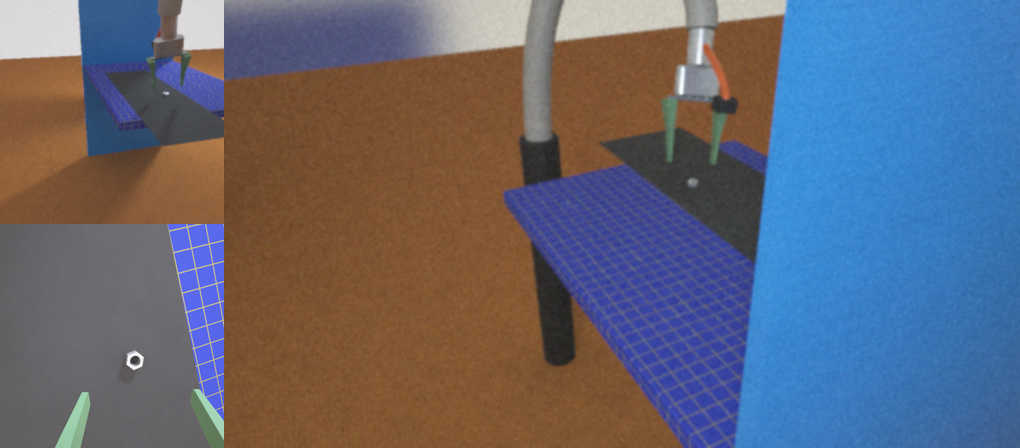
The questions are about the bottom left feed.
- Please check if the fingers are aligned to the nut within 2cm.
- yes
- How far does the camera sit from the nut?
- Looks like 16cm.
